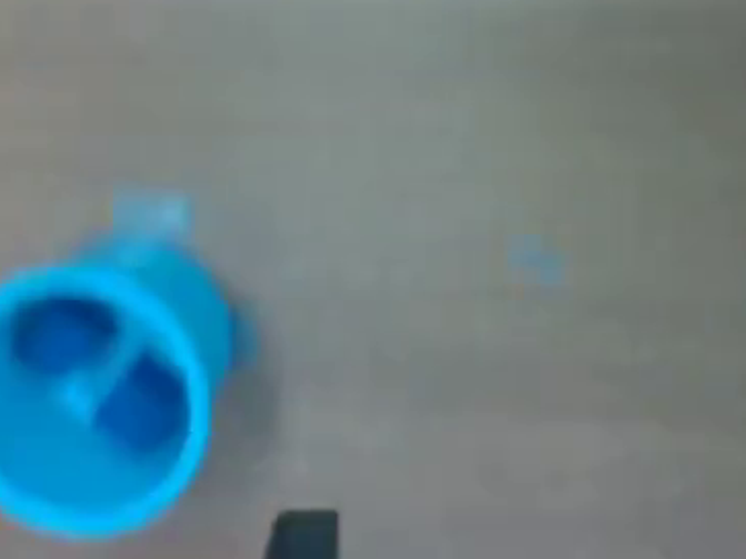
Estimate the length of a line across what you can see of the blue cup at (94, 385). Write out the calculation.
Actual size: about 10.1 cm
Edges: (45, 267), (151, 521)
Apparent size = sqrt((151 - 45)^2 + (521 - 267)^2) = 275 px
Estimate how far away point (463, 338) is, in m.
0.520
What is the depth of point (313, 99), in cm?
50.1
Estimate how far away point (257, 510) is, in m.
0.544
